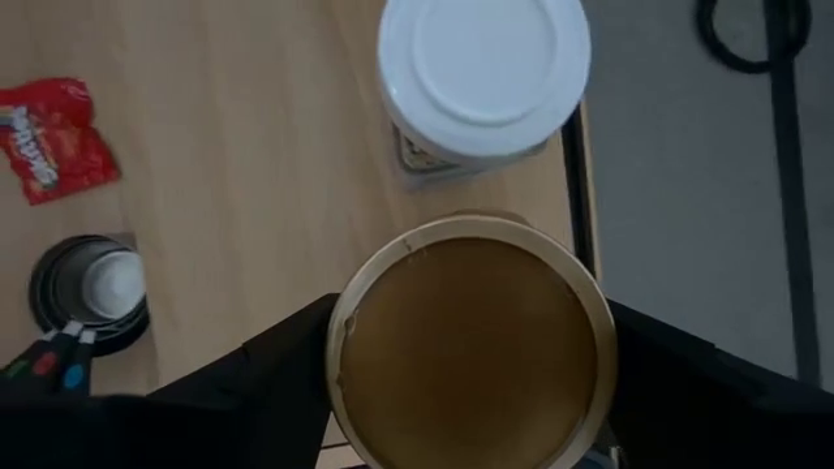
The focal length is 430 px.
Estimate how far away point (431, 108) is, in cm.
8.7
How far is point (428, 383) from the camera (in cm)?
8.2
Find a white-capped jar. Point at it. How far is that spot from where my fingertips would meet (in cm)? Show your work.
Where the fingertips would meet: at (463, 309), depth: about 10.9 cm
White-capped jar: at (482, 72), depth: about 8.6 cm
Ahead = object depth - fingertip depth = 8.6 - 10.9 = -2.3 cm
Right of the fingertips: about 0.2 cm
Down from the fingertips: about -5.2 cm
Distance = sqrt(ahead^2 + right^2 + down^2) = sqrt((-2.3)^2 + 0.2^2 + (-5.2)^2) = 5.7 cm
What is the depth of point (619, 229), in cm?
115.1
